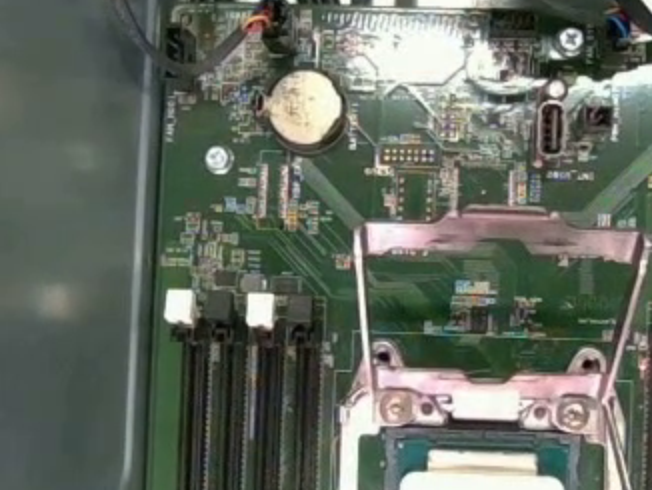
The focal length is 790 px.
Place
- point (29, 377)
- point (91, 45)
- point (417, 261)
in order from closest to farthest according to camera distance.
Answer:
point (29, 377)
point (91, 45)
point (417, 261)

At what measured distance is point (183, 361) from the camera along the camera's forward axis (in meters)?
0.217

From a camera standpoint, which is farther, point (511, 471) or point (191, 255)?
point (191, 255)

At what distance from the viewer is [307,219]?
219 millimetres

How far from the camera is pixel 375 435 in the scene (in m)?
0.205

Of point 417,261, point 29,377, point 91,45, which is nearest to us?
point 29,377

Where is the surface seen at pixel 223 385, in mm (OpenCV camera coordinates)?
(-27, 37, 215)

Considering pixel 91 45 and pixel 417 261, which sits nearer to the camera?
pixel 91 45

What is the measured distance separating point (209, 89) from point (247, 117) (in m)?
0.013

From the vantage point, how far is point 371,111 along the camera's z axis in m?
0.218

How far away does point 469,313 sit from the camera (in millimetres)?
210

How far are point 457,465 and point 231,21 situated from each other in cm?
13.4

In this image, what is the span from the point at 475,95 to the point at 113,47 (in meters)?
0.093

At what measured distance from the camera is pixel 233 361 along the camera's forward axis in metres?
0.215

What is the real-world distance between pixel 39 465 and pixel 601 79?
166 millimetres

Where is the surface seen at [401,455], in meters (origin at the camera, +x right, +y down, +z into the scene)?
(0.020, 0.055, 0.204)

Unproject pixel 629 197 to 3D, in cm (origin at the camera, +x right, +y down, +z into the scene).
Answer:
(8.2, -1.3, 20.6)

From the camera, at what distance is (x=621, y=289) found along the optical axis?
8.01 inches

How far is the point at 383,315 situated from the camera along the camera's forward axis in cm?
21.3

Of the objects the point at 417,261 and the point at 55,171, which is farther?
the point at 417,261

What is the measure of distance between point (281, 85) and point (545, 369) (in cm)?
10.4

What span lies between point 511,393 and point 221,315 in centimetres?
7.6

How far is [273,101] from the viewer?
0.712ft
